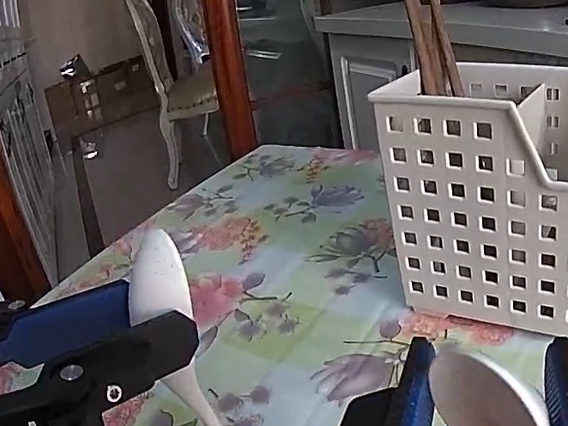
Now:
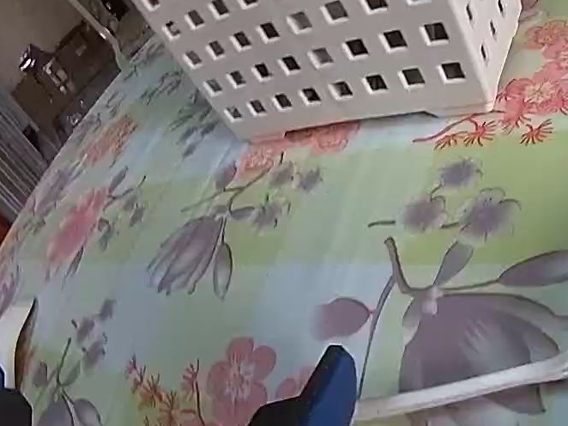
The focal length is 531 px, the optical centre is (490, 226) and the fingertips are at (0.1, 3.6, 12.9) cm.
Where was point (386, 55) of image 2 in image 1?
[565, 298]
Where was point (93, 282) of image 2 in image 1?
[237, 365]
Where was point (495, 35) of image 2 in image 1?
out of view
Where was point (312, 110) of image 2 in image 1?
[485, 310]
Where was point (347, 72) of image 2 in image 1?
[530, 298]
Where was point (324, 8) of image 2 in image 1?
[540, 256]
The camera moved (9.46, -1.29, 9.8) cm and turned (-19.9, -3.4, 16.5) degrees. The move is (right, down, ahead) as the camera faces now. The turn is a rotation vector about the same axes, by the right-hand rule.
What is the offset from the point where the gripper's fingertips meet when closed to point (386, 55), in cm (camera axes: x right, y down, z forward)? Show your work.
Match in image 1: (565, 298)
Lens distortion: small
With the camera's turn undone = (565, 298) rotated by (19.9, 3.4, -16.5) degrees = (590, 84)
Shift in x = 590 - 386 = 204 px
Pixels from centre = 590 - 490 = 100 px
Depth = (focal length * move right - pixels from centre * move ahead) / shift = (531 * 9.46 - 100 * 9.8) / 204 = (5023.26 - 980) / 204 = 4043.26 / 204 = 19.8 cm
Right of the camera: about -4.1 cm
Down from the camera: about -6.7 cm
Offset = (right, down, depth) - fingertips = (-4.1, -6.7, 19.8) - (0.1, 3.6, 12.9) = (-4.2, -10.3, 6.9) cm
Is that point where the fingertips would close? no
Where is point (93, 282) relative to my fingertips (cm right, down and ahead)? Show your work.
Match in image 1: (237, 365)
Lens distortion: too large to triangulate
Depth by eye: about 23.4 cm
Right of the camera: about -22.2 cm
Down from the camera: about 3.1 cm
Offset = (right, down, depth) - fingertips = (-22.2, 3.1, 23.4) - (0.1, 3.6, 12.9) = (-22.3, -0.5, 10.5) cm
Is that point where the fingertips would close? no
